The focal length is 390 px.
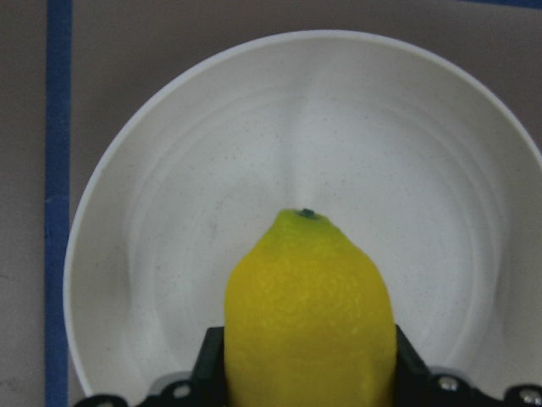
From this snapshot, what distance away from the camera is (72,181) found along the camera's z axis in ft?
0.550

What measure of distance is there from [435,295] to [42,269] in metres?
0.175

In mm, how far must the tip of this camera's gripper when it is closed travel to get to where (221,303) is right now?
39

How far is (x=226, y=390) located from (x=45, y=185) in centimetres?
11.3

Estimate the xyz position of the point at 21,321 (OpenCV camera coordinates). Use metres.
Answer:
(-0.109, 0.051, 0.170)

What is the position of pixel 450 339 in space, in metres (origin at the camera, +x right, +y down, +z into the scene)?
(0.082, 0.063, 0.181)

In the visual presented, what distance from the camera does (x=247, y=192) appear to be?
0.559 feet

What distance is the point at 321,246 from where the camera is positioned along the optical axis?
13.7 cm

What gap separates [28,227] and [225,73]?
0.351 feet

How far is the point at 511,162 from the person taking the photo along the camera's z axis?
6.26 inches

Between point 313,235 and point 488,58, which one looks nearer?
point 313,235

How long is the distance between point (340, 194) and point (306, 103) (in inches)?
1.65

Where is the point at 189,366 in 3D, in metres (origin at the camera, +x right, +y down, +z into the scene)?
(-0.036, 0.071, 0.171)

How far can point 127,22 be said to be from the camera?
0.165m

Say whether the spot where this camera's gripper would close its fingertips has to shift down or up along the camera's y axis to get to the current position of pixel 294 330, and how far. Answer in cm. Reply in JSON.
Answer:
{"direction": "up", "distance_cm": 1.8}

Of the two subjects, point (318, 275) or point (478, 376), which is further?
point (478, 376)

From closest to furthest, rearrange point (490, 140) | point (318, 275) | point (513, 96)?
point (318, 275), point (490, 140), point (513, 96)

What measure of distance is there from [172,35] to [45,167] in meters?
0.077

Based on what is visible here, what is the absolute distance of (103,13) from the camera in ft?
0.536

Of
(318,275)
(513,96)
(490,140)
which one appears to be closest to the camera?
(318,275)

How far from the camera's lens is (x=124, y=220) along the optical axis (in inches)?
6.20

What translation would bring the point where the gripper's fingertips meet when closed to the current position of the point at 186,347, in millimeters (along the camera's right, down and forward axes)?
(-49, 5, 11)

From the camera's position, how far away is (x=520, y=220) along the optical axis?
0.166 m

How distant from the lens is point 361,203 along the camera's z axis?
175 millimetres

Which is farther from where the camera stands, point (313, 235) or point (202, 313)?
point (202, 313)

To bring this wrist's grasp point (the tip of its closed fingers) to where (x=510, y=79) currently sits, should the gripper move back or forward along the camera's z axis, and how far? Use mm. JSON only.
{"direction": "forward", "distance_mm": 20}
